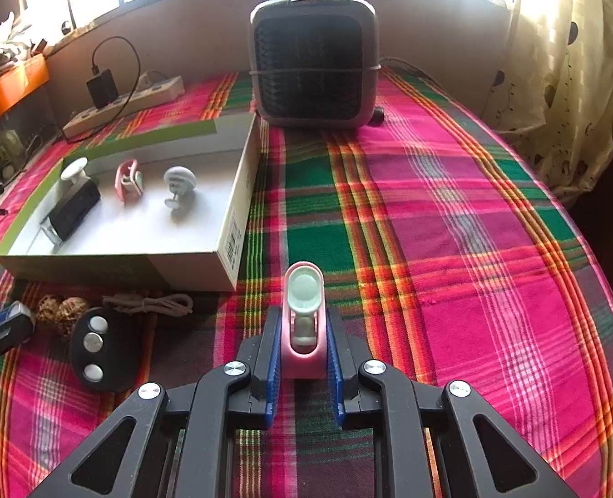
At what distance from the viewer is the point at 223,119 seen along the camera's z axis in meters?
0.210

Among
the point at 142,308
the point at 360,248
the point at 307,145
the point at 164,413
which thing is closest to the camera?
the point at 164,413

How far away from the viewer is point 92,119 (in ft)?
1.151

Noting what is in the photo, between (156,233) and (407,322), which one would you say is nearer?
(407,322)

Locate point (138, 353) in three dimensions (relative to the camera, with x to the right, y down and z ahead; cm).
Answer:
(-8.6, 5.4, 11.8)

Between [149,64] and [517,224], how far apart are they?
2.073 ft

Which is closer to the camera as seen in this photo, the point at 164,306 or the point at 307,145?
the point at 164,306

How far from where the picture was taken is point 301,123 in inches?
9.62

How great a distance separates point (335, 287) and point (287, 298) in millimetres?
39

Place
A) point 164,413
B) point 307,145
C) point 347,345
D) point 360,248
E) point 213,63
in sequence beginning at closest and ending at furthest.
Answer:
point 164,413, point 347,345, point 360,248, point 307,145, point 213,63

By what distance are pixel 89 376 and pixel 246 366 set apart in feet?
0.310

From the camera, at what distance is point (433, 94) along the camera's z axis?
13.56 inches

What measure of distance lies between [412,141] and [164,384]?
0.273 m

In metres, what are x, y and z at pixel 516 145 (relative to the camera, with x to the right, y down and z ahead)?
(0.463, -0.222, 0.453)

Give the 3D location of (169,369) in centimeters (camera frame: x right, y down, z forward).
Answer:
(-6.9, 6.1, 11.9)

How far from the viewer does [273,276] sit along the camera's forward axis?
0.152 metres

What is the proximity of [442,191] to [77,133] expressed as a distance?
58.5 centimetres

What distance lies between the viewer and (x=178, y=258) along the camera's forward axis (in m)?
0.121

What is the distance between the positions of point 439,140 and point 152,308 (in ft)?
0.924

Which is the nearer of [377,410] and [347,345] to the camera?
[377,410]

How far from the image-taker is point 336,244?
0.165 metres

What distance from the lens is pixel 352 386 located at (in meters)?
0.074

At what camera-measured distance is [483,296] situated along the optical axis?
136mm
